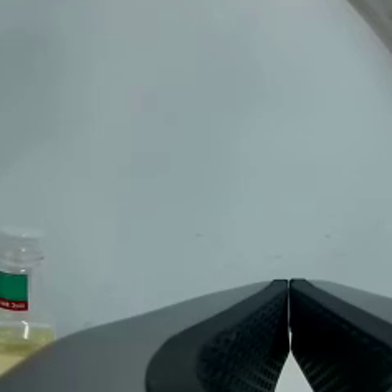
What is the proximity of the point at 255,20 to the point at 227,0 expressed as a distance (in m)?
0.128

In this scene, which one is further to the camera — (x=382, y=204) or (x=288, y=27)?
(x=382, y=204)

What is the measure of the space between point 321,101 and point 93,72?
0.852m

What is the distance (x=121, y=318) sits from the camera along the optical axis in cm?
58.7

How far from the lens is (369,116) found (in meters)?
1.111

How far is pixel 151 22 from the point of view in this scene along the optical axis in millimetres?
616

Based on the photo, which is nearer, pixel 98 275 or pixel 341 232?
pixel 98 275

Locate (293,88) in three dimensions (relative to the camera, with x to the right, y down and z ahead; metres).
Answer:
(0.352, -0.413, 0.843)

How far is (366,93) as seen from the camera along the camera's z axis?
3.627ft

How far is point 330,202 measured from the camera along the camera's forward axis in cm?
91.7

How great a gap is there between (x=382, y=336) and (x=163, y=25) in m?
0.784

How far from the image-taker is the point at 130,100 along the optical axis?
605 mm

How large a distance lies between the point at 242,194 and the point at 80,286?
472 mm

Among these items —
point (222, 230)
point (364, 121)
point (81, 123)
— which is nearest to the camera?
point (81, 123)

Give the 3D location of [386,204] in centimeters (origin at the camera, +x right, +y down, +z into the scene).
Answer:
(107.3, 8.0, 116.1)

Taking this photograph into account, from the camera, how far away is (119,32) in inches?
23.01

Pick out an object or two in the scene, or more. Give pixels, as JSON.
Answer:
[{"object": "bottle", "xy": [12, 305]}]

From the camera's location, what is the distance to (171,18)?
0.637 meters
